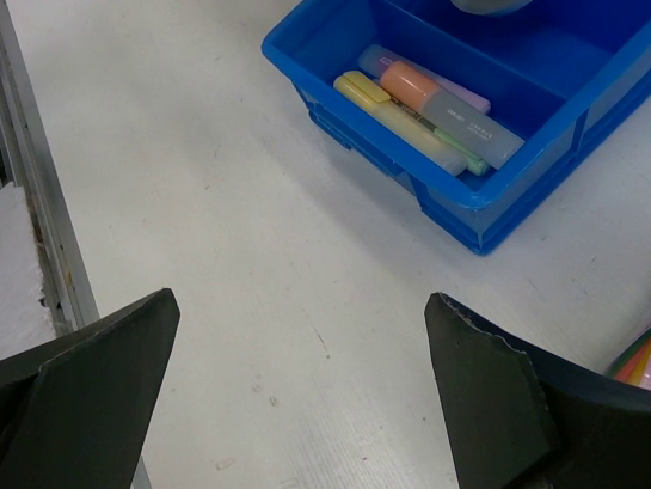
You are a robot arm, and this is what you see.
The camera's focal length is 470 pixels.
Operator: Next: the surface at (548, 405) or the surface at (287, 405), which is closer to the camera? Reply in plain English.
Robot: The surface at (548, 405) sits closer.
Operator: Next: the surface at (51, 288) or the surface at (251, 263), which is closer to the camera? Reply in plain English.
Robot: The surface at (251, 263) sits closer.
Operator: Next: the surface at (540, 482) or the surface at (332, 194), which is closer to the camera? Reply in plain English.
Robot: The surface at (540, 482) sits closer.
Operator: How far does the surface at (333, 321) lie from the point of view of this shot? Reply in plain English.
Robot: 32.1 centimeters from the camera.
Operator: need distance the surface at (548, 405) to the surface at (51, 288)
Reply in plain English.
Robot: Close to 45.8 centimeters.
